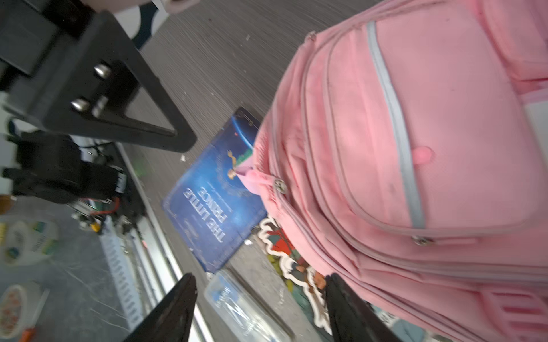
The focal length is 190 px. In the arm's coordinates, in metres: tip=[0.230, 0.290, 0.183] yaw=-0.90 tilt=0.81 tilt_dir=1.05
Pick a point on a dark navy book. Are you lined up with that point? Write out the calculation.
Dark navy book: at (214, 211)
Going straight down, the gripper lands at: (310, 256)
Gap right in the image ≈ -0.154 m
Gap up in the image ≈ 0.048 m
Image right, in the arm's axes = (cos(yaw), sin(yaw)) = (cos(-0.90), sin(-0.90)) = (0.622, -0.783)
Image up, in the arm's axes = (-sin(yaw), cos(yaw)) = (0.783, 0.622)
Move = gap right × image right + gap up × image up = -0.154 × (0.622, -0.783) + 0.048 × (0.783, 0.622) = (-0.058, 0.150) m
New position = tip + move = (0.230, 0.290) + (-0.058, 0.150) = (0.172, 0.440) m
Length of the move = √((-0.058)² + 0.150²) = 0.161 m
Lined up (within 0.02 m)? 0.161 ≥ 0.02, so no
